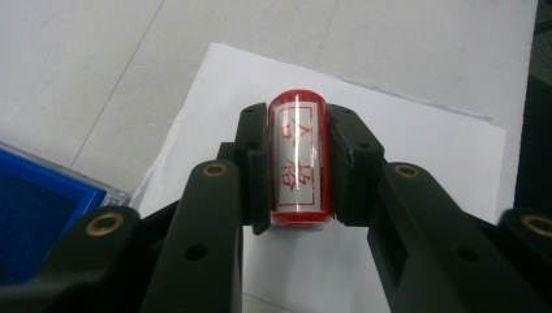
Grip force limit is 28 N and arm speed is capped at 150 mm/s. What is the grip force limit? The grip force limit is 28 N.
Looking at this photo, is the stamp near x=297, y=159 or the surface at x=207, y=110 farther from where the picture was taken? the surface at x=207, y=110
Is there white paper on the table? Yes, white paper is lying on the table.
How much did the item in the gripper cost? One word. Unknown
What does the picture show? A black gripper holds a red cylinder with a white label bearing red characters over white paper on a light table, with part of a blue object at the left.
